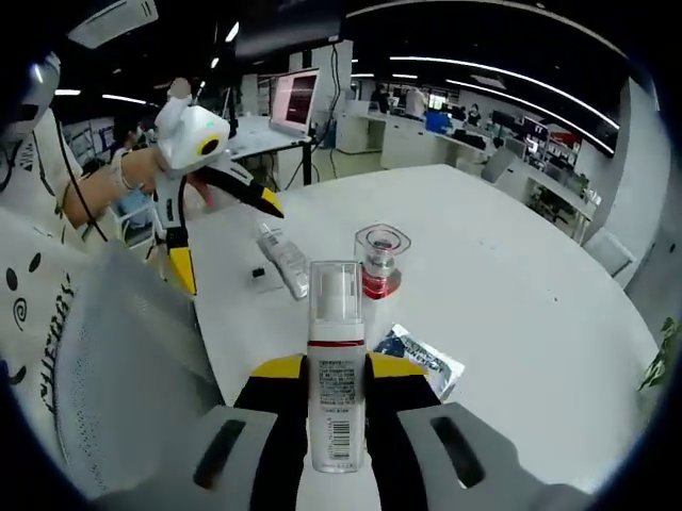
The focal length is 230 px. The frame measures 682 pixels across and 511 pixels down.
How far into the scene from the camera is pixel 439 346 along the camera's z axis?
0.272 m

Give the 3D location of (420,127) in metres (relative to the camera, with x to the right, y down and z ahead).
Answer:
(1.047, -1.633, 2.377)

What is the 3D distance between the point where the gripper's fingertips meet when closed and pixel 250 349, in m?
0.193

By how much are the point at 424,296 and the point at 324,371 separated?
28.7 cm

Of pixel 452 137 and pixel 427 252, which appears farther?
pixel 452 137

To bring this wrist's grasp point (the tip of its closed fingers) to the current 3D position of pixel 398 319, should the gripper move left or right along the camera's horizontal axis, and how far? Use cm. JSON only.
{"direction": "right", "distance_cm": 7.6}

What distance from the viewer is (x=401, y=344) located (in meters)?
0.274

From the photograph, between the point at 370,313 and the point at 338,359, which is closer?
the point at 338,359

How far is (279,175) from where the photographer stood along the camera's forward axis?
6.503 ft

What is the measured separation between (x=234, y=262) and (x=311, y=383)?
34.4 centimetres

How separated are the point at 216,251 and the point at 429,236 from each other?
1.503 ft

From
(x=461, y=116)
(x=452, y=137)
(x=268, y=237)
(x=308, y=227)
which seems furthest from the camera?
(x=461, y=116)

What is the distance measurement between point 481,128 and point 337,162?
357.4 centimetres

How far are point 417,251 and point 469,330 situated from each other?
0.194 m

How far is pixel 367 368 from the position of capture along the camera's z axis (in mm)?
100

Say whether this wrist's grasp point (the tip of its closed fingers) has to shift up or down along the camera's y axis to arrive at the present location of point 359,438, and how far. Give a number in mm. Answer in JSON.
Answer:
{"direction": "down", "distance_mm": 37}

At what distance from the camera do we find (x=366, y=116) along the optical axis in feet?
9.441

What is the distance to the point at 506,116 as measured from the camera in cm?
304.1

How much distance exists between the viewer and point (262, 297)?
0.329m

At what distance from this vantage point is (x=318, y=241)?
1.462 ft

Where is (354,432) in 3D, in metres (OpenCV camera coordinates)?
(0.008, 0.088, 0.087)

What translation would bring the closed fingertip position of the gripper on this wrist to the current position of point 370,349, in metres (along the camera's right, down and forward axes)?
(0.031, 0.065, 0.143)

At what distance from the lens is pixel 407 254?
16.74 inches

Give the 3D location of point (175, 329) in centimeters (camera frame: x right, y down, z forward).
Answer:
(-23.4, 10.6, 25.1)

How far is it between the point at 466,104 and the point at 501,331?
5.687 meters

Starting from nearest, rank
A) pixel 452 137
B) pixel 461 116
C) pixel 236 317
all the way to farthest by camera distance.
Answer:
pixel 236 317
pixel 452 137
pixel 461 116

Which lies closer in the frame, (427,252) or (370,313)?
(370,313)
